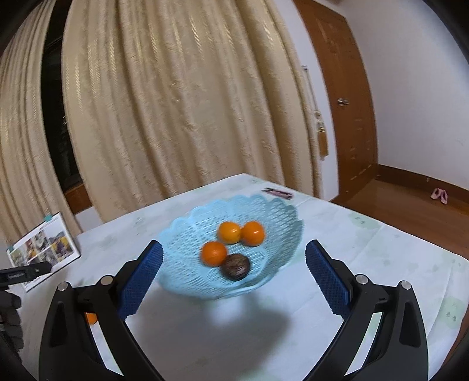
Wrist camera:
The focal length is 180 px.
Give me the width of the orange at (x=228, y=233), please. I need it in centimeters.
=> I'd estimate 3.8 centimeters.
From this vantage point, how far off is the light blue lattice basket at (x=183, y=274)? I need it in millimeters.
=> Close to 229 millimeters.
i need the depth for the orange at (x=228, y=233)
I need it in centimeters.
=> About 27.6 centimeters from the camera.
